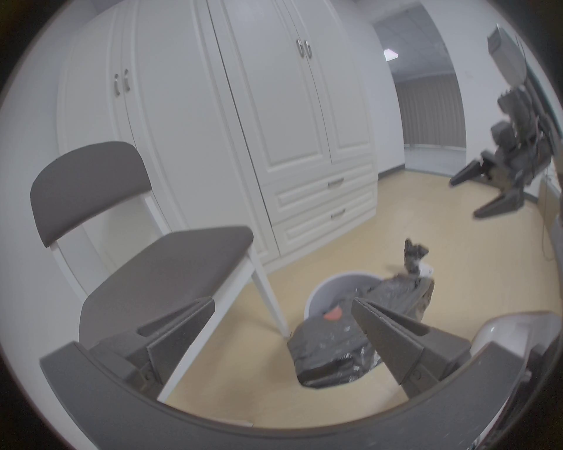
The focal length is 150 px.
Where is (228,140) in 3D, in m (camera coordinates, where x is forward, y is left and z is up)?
(0.511, 0.197, 0.321)

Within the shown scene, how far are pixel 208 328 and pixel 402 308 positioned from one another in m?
0.327

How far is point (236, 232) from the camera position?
28.8 cm

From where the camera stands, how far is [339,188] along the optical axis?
785 millimetres

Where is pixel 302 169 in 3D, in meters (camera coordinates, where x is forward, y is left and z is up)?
(0.669, -0.097, 0.260)

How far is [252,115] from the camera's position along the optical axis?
1.668 ft

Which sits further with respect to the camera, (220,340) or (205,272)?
(220,340)

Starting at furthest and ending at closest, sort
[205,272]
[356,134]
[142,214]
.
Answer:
1. [356,134]
2. [142,214]
3. [205,272]

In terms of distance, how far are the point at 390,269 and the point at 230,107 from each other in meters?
0.951

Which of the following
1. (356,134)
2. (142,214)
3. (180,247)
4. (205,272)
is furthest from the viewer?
(356,134)

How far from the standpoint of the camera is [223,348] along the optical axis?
0.457 metres

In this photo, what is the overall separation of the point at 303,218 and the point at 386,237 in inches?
20.31

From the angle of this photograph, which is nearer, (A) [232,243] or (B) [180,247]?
(A) [232,243]

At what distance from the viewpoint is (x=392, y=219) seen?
0.911 m

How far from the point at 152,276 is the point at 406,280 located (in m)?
0.508

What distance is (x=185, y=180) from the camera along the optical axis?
49.4 centimetres

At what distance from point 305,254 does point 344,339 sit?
684 mm

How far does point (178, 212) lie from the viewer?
1.700 ft

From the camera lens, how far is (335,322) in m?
0.206

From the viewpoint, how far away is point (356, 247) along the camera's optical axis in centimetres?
79.0

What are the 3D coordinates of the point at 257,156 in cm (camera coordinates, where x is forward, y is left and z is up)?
(57.3, 9.6, 28.0)

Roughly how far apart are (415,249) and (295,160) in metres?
0.620

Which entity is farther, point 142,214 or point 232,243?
point 142,214
